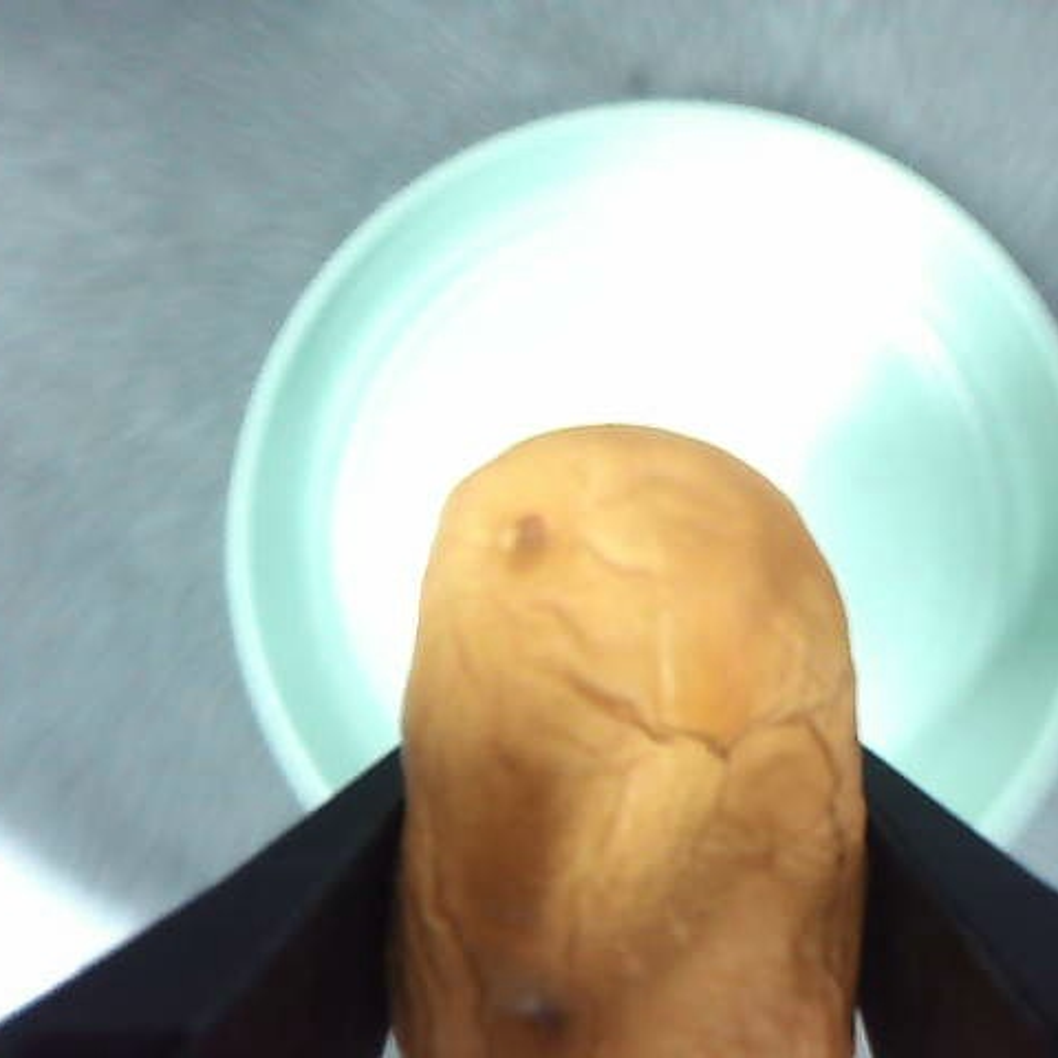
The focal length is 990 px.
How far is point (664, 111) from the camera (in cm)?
23.6
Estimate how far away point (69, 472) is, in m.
0.26
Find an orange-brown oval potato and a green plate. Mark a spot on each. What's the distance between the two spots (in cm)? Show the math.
Orange-brown oval potato: pixel (635, 825), depth ~ 8.4 cm
Green plate: pixel (728, 276), depth ~ 24.9 cm
Offset across the image ~ 9.1 cm
Depth offset = 24.9 - 8.4 = 16.5 cm
Total distance = sqrt(offset across the image**2 + depth offset**2) = sqrt(9.1**2 + 16.5**2) = 18.8 cm
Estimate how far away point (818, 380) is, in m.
0.25
